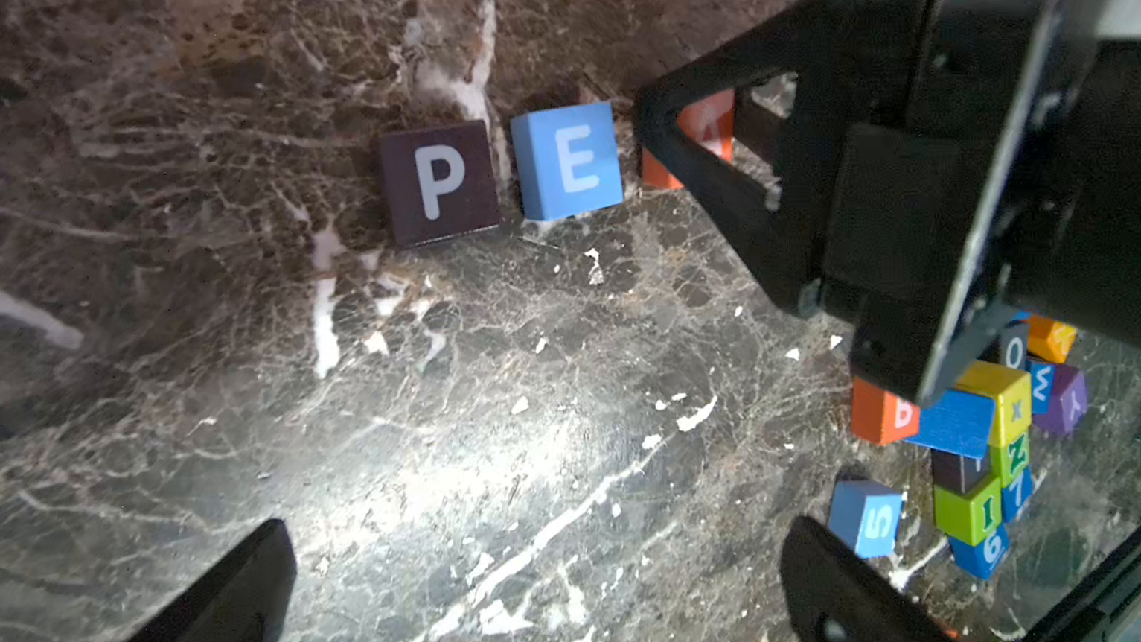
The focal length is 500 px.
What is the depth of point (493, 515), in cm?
16.7
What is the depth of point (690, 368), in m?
0.20
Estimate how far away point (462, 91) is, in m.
0.15
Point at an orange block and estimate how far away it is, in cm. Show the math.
Position in the image: (883, 417)
Opposite edges: (851, 404), (915, 434)
Span in pixels = √((915 − 851)² + (434 − 404)²) = 71 px
Actual span ≈ 3.3 cm
Distance from the camera = focal length × actual span ÷ span in pixels = 500 × 3.3 ÷ 71 = 23.2 cm
